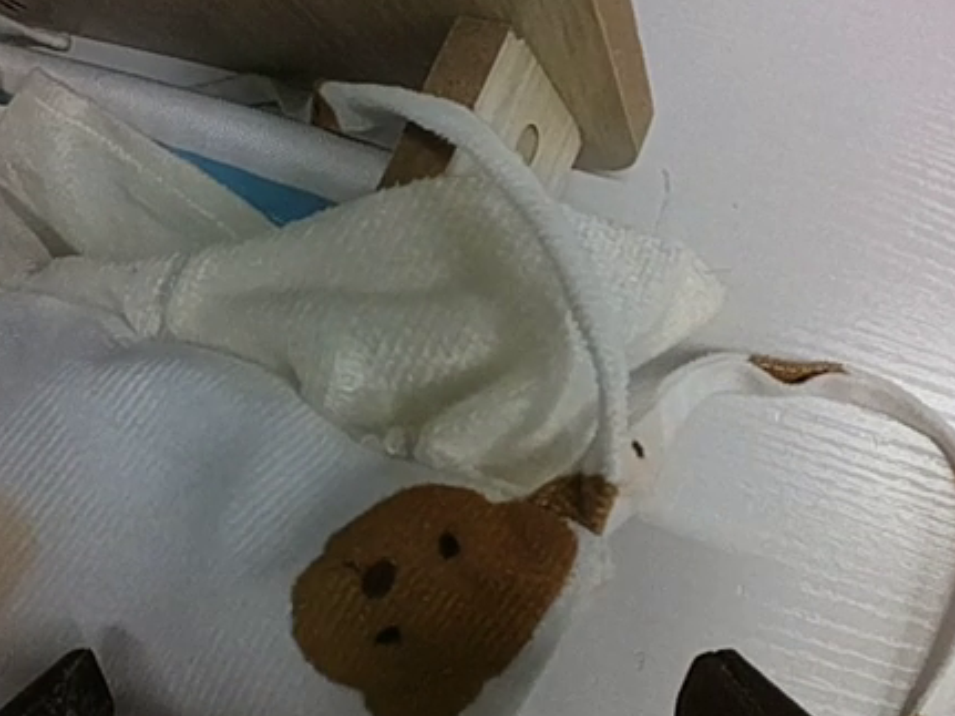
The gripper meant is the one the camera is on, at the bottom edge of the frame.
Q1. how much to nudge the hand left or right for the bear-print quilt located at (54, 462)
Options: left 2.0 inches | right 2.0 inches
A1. left 2.0 inches

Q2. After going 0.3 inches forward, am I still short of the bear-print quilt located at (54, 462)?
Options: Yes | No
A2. Yes

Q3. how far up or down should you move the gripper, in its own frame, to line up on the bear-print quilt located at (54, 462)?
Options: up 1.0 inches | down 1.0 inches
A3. up 1.0 inches

